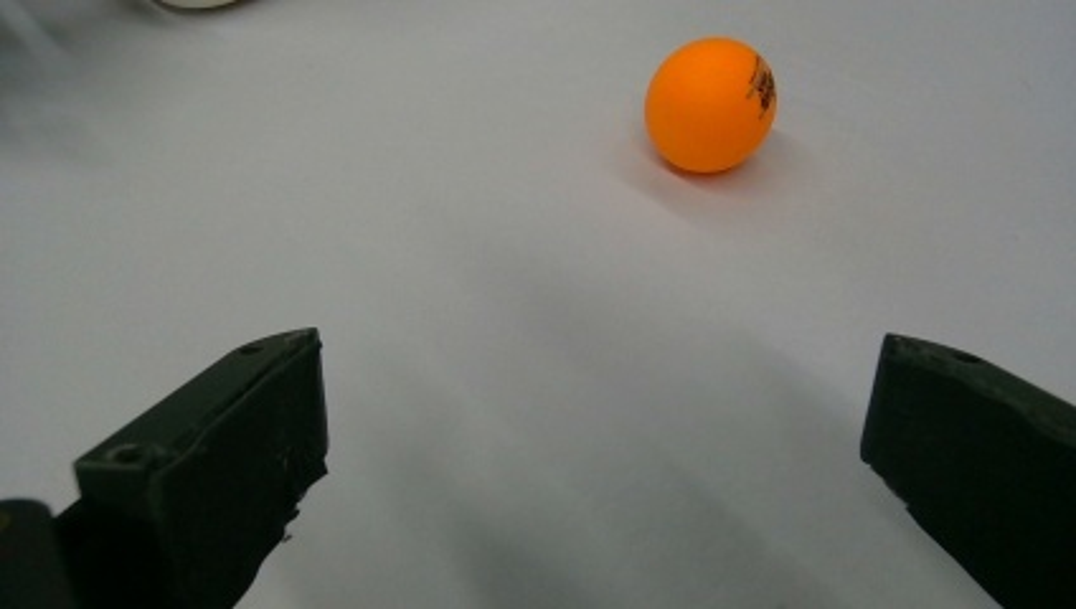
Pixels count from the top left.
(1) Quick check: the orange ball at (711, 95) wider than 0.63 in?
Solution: Yes
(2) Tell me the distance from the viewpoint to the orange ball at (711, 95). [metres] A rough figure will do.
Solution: 0.16
